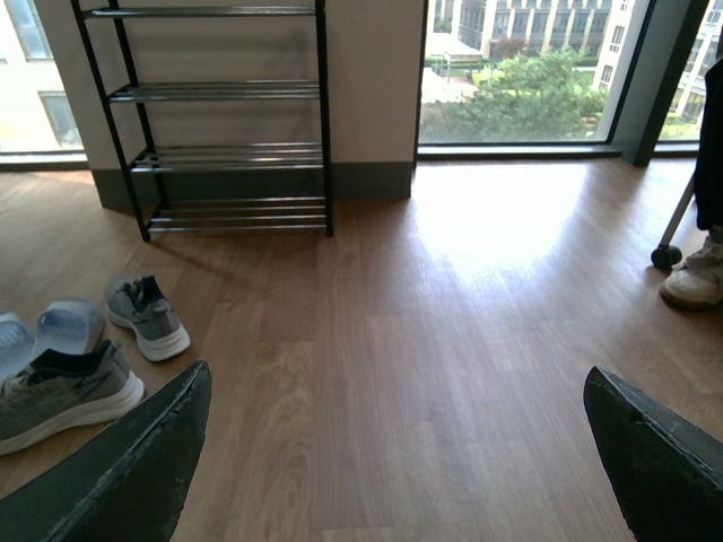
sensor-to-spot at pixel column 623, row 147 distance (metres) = 1.702
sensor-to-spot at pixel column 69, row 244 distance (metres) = 1.196
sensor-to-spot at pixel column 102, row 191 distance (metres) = 1.373
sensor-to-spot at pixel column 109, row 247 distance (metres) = 1.183
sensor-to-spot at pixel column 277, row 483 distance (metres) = 0.619
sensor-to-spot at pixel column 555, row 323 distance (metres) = 0.908
